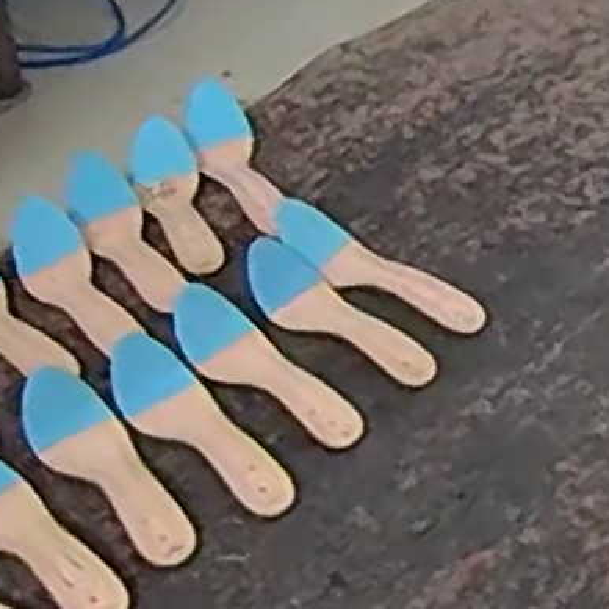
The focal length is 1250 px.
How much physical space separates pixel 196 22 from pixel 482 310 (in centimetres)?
69.6

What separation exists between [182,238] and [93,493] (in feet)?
1.295

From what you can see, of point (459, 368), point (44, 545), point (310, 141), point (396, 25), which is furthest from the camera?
point (396, 25)

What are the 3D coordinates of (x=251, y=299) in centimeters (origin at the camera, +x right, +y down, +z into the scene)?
(-5.4, -0.5, 126.7)

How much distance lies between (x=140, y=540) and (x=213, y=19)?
92.0 cm

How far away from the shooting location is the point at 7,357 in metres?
1.240

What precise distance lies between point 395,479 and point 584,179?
53.7 centimetres

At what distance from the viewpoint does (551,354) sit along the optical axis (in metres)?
1.240

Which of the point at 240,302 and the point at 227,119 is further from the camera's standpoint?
the point at 227,119

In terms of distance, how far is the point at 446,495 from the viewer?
110.5cm

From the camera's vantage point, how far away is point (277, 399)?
118.4cm

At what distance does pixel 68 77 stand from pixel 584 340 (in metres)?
0.793

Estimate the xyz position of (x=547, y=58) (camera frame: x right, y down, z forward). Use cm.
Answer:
(33.6, -34.0, 172.0)

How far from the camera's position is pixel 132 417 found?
114.3 centimetres

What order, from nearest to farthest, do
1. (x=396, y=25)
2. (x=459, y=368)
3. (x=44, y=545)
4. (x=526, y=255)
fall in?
1. (x=44, y=545)
2. (x=459, y=368)
3. (x=526, y=255)
4. (x=396, y=25)

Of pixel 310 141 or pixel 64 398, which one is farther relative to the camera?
pixel 310 141

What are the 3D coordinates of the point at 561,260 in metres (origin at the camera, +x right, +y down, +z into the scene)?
(0.282, -0.048, 1.360)

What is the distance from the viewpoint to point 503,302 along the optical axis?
1306 millimetres

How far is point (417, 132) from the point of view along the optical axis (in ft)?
5.083

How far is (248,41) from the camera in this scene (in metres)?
1.742

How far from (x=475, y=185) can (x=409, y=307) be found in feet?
0.830

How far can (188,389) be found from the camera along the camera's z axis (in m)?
1.154

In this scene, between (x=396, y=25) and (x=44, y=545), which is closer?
(x=44, y=545)
